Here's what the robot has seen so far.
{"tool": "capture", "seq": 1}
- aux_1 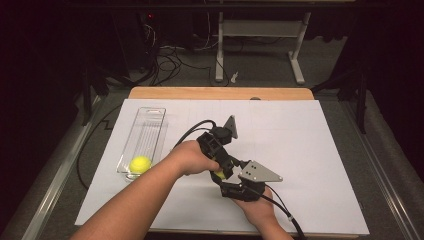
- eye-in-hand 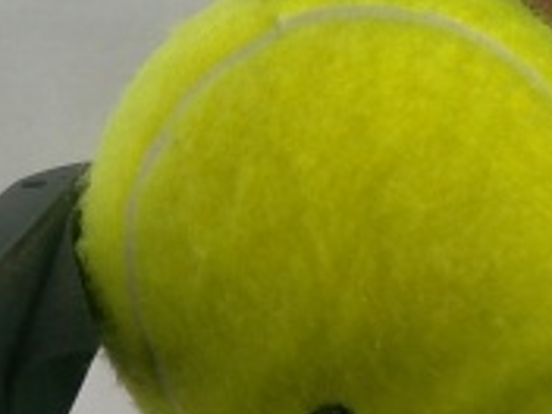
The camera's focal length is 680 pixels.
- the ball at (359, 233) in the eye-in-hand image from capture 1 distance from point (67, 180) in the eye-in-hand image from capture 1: 51 mm.
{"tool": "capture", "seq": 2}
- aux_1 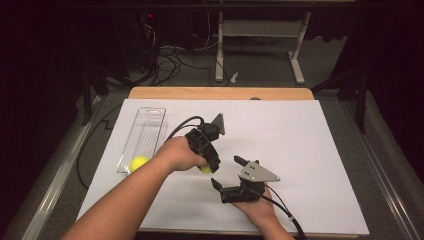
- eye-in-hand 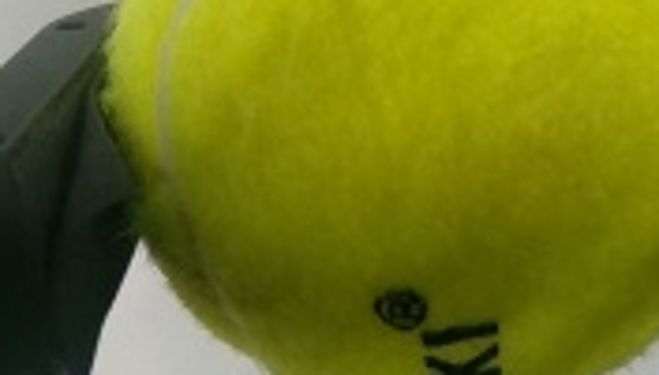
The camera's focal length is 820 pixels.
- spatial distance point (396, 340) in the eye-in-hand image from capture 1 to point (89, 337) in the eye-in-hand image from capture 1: 40 mm.
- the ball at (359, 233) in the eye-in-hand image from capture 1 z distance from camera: 72 mm.
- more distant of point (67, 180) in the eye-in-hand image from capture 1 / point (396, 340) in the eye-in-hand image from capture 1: Point (67, 180) in the eye-in-hand image from capture 1.
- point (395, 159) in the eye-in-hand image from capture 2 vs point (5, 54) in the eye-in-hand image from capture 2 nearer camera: Point (395, 159) in the eye-in-hand image from capture 2.
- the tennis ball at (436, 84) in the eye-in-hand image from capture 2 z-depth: 74 mm.
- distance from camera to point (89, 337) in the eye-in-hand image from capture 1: 89 mm.
